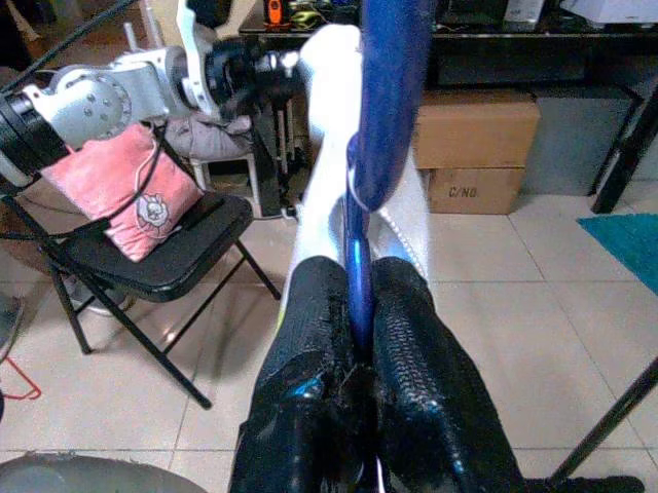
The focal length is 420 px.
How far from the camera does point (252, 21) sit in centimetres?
118.4

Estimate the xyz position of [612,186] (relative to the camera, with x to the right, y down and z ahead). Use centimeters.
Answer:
(97.6, -19.1, 142.7)

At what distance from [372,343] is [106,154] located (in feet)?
3.075

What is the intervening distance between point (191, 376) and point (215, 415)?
0.131m

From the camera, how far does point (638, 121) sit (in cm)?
130.8

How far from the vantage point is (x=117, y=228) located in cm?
87.9

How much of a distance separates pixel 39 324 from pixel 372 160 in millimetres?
1431

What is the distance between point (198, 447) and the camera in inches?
37.05

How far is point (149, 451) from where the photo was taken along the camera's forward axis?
939mm

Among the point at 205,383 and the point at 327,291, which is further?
the point at 205,383

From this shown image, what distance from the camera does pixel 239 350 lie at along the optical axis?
3.686 ft

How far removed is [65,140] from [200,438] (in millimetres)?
825

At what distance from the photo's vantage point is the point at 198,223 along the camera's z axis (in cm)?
96.9

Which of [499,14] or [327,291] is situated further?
[499,14]

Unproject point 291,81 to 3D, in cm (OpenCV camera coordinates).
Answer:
(-3.2, -13.6, 35.1)

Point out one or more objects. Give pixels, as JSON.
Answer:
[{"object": "cardboard box", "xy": [478, 154]}]

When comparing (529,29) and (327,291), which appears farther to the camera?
(529,29)

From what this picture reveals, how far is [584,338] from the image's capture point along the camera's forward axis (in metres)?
1.123
